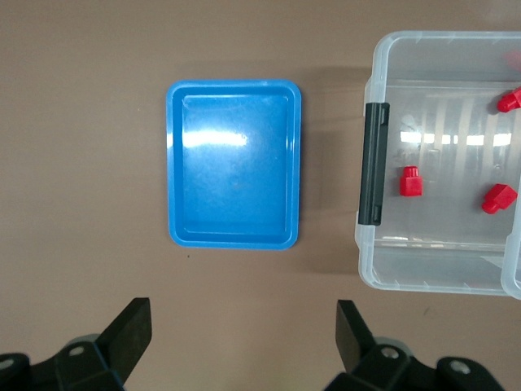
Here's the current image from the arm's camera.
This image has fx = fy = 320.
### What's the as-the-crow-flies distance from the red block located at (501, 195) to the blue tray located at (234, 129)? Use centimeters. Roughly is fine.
53 centimeters.

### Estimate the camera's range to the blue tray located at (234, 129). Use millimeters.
641 millimeters.

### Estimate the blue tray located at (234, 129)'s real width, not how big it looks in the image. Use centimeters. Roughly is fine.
26 centimeters.

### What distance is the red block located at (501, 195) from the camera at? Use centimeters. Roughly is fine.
59 centimeters.

